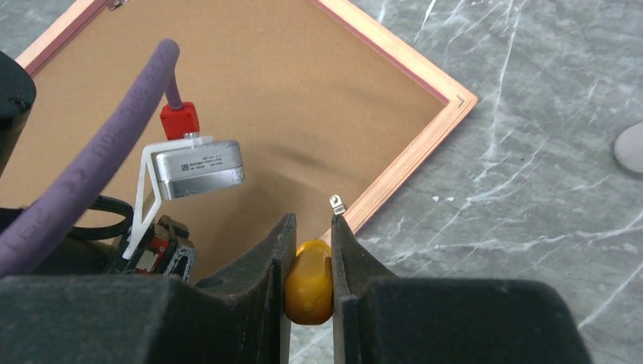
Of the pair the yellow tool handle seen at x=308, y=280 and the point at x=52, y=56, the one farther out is the point at x=52, y=56.
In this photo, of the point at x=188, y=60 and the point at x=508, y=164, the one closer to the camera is the point at x=508, y=164.
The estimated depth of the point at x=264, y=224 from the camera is 25 centimetres.
